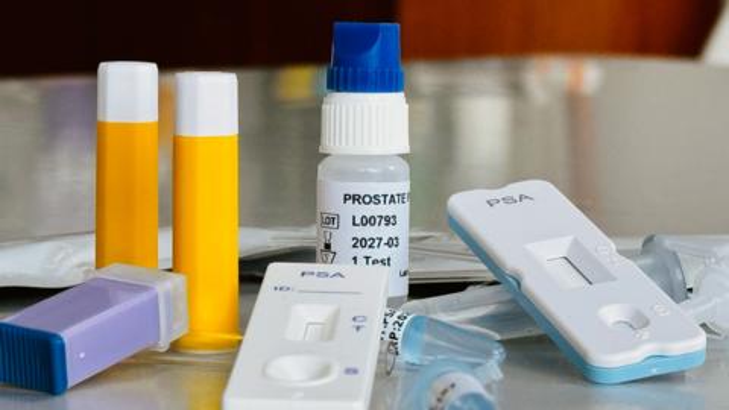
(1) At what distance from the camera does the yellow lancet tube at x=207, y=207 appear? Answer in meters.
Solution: 0.392 meters
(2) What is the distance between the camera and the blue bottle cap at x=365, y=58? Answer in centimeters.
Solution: 40.5 centimeters
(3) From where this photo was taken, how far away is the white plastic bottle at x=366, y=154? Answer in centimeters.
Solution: 40.9 centimeters
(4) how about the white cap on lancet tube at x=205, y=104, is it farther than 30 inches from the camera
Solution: No
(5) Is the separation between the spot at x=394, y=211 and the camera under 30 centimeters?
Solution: No
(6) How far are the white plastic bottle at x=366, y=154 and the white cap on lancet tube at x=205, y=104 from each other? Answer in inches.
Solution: 1.4 inches
